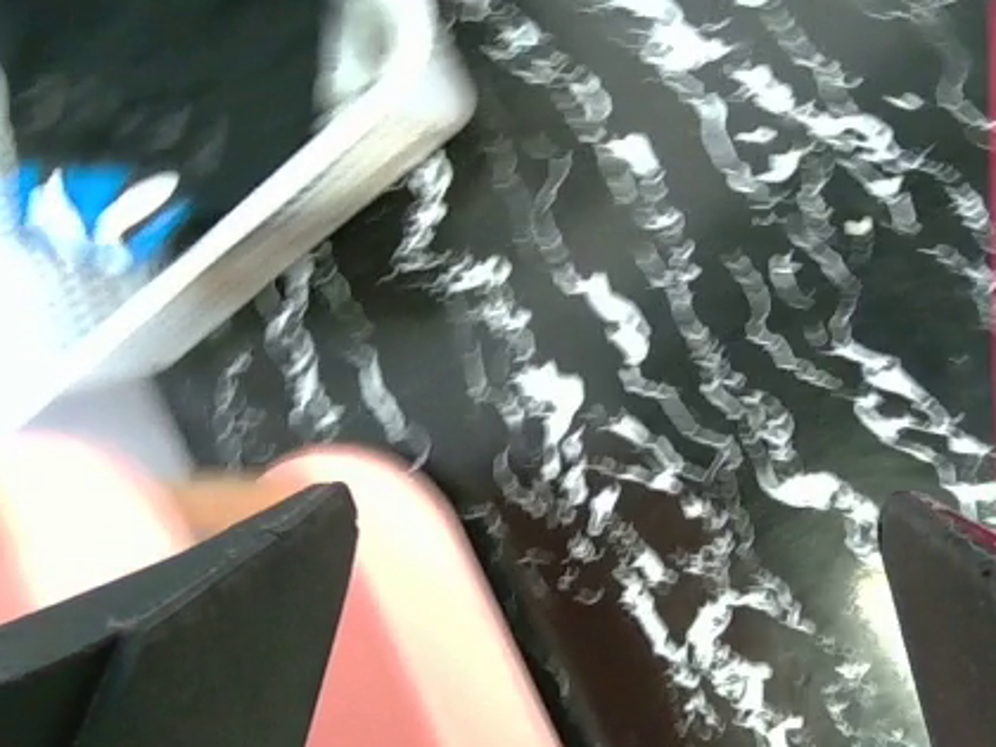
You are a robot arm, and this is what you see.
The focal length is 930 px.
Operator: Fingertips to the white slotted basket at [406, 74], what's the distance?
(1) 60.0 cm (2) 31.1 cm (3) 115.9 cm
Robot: 2
